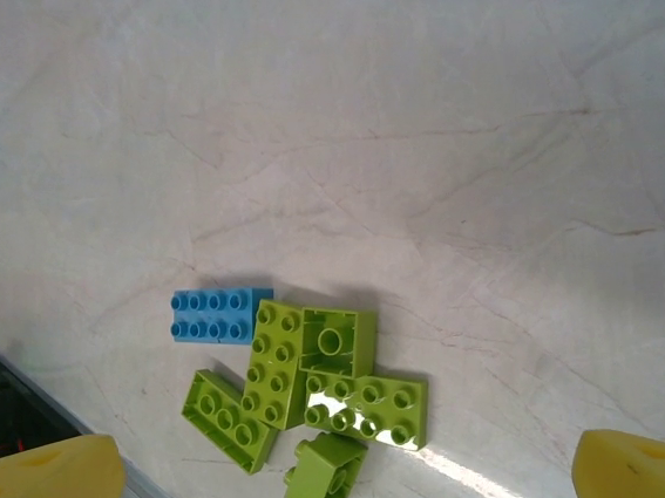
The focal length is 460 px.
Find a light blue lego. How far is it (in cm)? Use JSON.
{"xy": [221, 315], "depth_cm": 26.4}
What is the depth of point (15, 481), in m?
0.071
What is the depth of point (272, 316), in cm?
24.2
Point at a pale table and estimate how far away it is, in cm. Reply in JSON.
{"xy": [496, 175], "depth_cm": 20.6}
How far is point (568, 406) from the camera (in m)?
0.188
